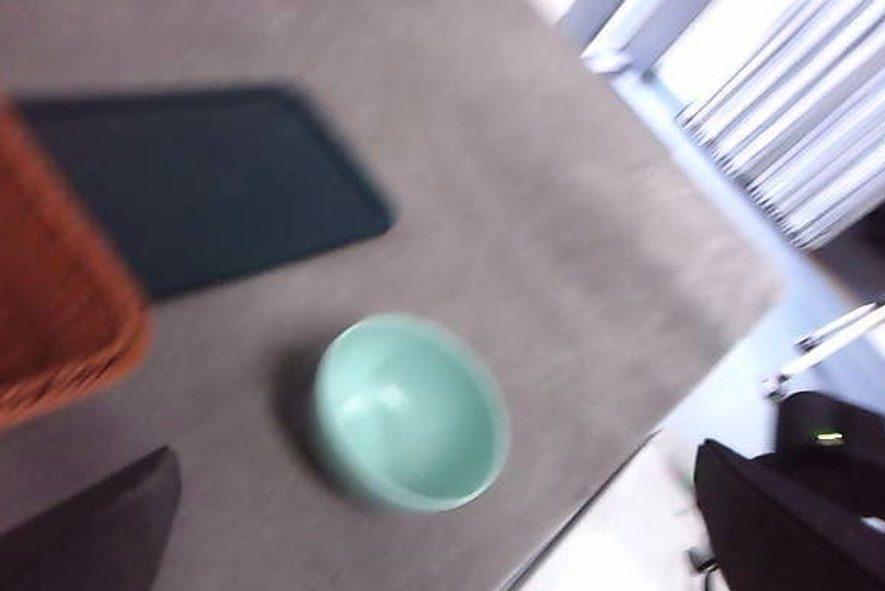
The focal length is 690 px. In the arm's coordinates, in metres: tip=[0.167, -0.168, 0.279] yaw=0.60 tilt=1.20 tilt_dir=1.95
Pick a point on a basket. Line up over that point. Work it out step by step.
Basket: at (46, 306)
Where the gripper would land: below the picture
Offset right in the picture ≈ -0.102 m
Offset up in the picture ≈ 0.173 m
Picture right, in the arm's axes = (cos(yaw), sin(yaw)) = (cos(0.60), sin(0.60)) = (0.825, 0.565)
Picture up, in the arm's axes = (-sin(yaw), cos(yaw)) = (-0.565, 0.825)
Move = offset right × picture right + offset up × picture up = -0.102 × (0.825, 0.565) + 0.173 × (-0.565, 0.825) = (-0.182, 0.085) m
Target = tip + move = (0.167, -0.168) + (-0.182, 0.085) = (-0.015, -0.083) m
Distance to move = √((-0.182)² + 0.085²) = 0.201 m
Lined up already (within 0.02 m)? 0.201 ≥ 0.02, so no
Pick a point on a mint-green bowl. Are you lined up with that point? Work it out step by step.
Mint-green bowl: at (410, 432)
Where the gripper would land: below the picture
Offset right in the picture ≈ 0.114 m
Offset up in the picture ≈ 0.188 m
Picture right, in the arm's axes = (cos(yaw), sin(yaw)) = (cos(0.60), sin(0.60)) = (0.825, 0.565)
Picture up, in the arm's axes = (-sin(yaw), cos(yaw)) = (-0.565, 0.825)
Move = offset right × picture right + offset up × picture up = 0.114 × (0.825, 0.565) + 0.188 × (-0.565, 0.825) = (-0.012, 0.220) m
Target = tip + move = (0.167, -0.168) + (-0.012, 0.220) = (0.155, 0.052) m
Distance to move = √((-0.012)² + 0.220²) = 0.220 m
Lined up (within 0.02 m)? 0.220 ≥ 0.02, so no
